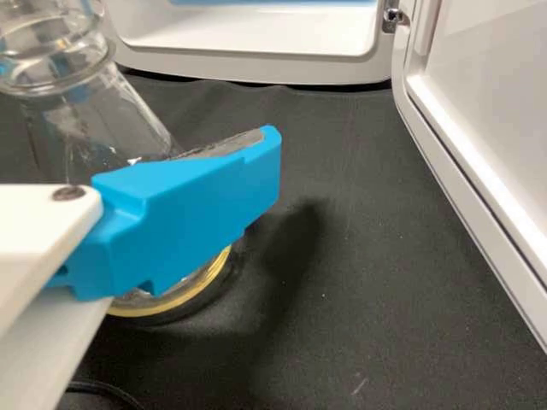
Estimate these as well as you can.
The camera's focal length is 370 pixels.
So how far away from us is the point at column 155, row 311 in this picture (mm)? around 164 mm
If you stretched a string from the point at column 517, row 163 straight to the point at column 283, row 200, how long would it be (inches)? around 4.4 in
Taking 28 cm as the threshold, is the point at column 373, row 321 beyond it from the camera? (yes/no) no
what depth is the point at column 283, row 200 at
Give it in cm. around 21.5 cm
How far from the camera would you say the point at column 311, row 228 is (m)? around 0.198 m
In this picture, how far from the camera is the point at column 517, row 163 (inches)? around 5.9 in
